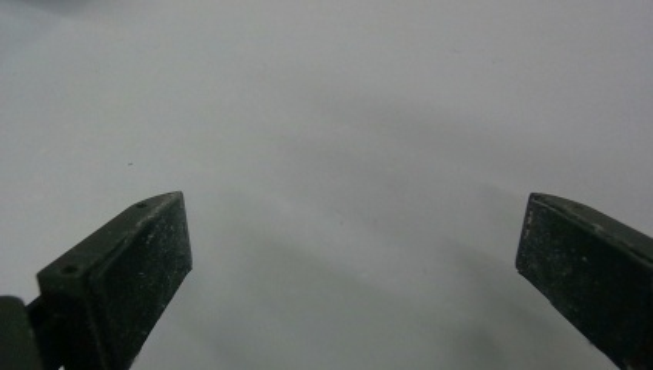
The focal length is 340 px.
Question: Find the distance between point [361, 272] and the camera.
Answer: The camera is 4.2 in from point [361, 272].

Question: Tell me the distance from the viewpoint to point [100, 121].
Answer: Roughly 5.6 in from the viewpoint.

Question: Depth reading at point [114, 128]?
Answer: It's 5.5 in away.

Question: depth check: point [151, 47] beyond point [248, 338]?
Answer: yes

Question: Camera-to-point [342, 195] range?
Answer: 4.7 in.

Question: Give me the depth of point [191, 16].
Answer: 6.9 in, roughly.

